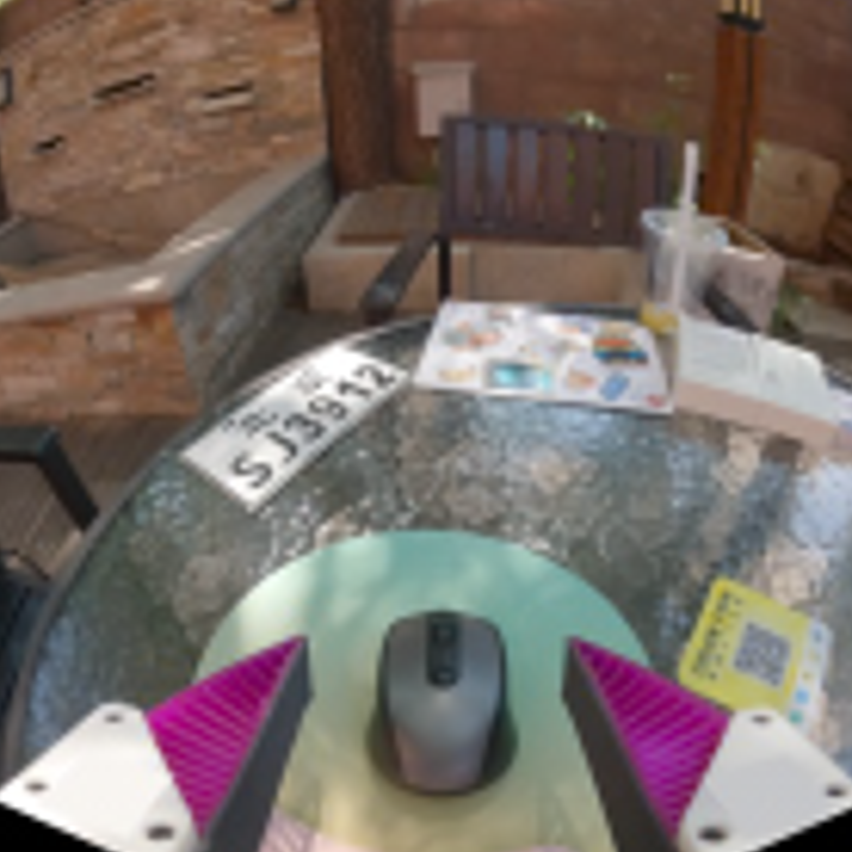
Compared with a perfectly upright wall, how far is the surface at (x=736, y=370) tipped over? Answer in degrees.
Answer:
89
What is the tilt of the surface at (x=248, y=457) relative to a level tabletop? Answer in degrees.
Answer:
0
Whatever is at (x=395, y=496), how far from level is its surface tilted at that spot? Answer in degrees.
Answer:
0
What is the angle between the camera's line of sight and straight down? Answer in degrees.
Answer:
52
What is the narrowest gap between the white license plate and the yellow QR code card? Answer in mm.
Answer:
264
